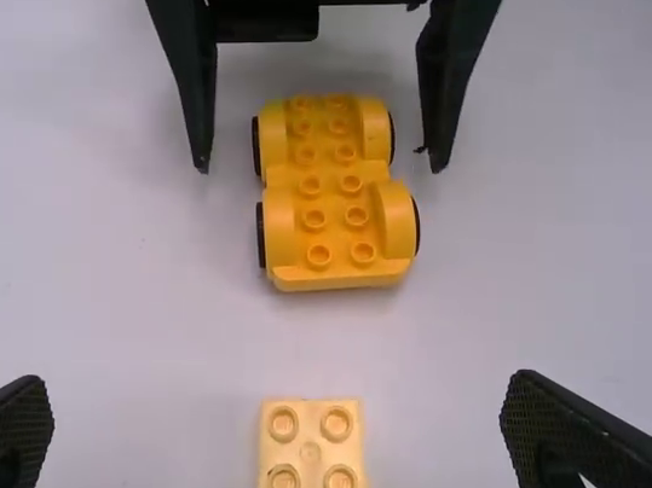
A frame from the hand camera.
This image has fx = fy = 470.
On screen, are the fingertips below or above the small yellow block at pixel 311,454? Above
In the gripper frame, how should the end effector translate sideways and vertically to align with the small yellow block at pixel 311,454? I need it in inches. Right by 0.4 inches, down by 1.9 inches
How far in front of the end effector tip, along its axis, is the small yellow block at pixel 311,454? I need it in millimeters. 24 millimeters
